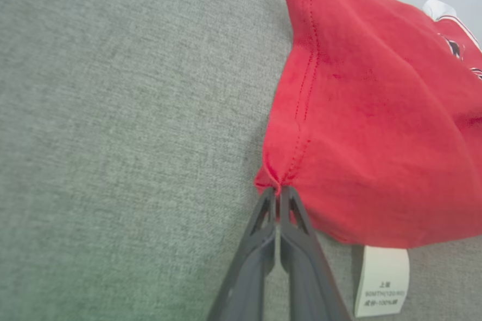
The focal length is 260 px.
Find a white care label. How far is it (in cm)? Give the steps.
Location: (382, 280)
Edges: (379, 315), (386, 248)
Apparent span = √((386 − 379)² + (315 − 248)²) = 67 px
Physical span ≈ 3.1 cm
Depth = focal length × physical span ÷ apparent span = 260 × 3.1 ÷ 67 = 12.0 cm
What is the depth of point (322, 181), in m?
0.117
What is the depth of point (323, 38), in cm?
15.0
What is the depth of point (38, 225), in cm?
7.9
